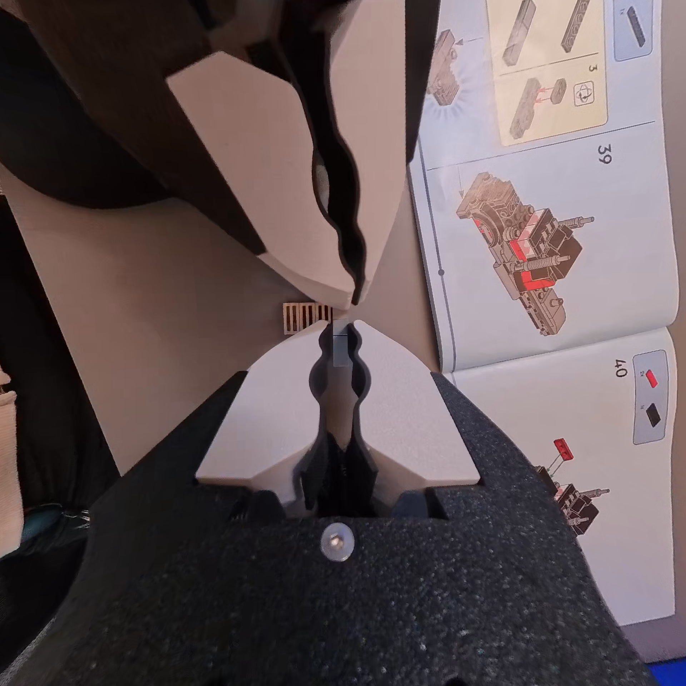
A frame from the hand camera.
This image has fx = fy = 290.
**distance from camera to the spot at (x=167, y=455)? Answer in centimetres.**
Maybe 6.8 cm.

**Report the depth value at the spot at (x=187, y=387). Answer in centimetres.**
16.0 cm or so.

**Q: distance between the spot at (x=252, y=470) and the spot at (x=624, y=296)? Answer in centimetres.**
roughly 19.8 cm

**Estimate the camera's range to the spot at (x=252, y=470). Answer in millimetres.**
65 mm, roughly.

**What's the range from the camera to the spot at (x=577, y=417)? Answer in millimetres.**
Close to 165 mm.

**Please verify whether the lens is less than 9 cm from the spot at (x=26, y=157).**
No.

